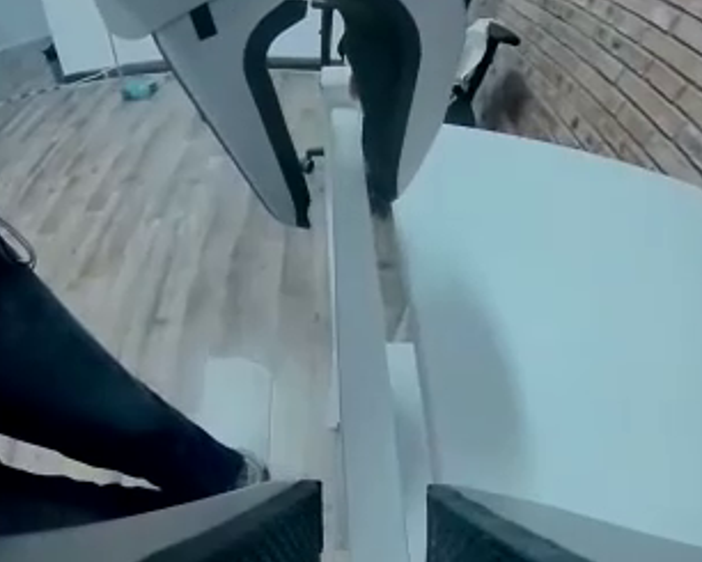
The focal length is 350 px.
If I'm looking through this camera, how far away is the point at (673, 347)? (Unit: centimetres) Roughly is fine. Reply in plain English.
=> Relative to the camera, the point at (673, 347) sits at a depth of 25 cm.
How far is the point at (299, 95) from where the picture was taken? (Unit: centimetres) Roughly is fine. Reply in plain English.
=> The z-distance from the camera to the point at (299, 95) is 204 cm.
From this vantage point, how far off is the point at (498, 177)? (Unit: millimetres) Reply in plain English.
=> The estimated depth of the point at (498, 177) from the camera is 357 mm.
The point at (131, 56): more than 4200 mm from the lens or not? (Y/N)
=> N.
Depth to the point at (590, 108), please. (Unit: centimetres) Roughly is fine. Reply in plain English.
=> The distance between the lens and the point at (590, 108) is 75 cm.
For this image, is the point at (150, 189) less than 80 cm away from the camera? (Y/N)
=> N.
